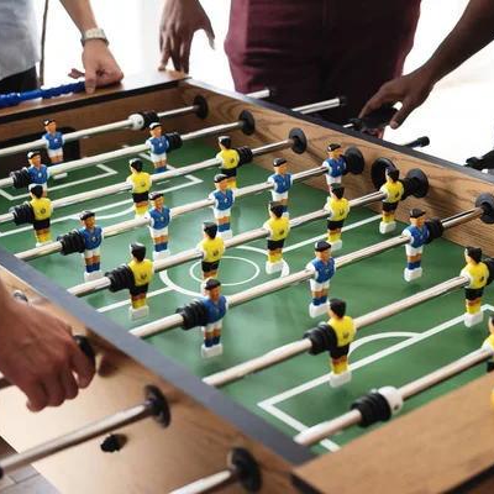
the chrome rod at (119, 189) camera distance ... 7.6 feet
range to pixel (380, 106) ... 8.9 feet
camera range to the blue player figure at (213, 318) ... 6.3 feet
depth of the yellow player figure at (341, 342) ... 6.1 feet
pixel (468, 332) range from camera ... 6.5 feet
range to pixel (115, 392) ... 5.8 feet
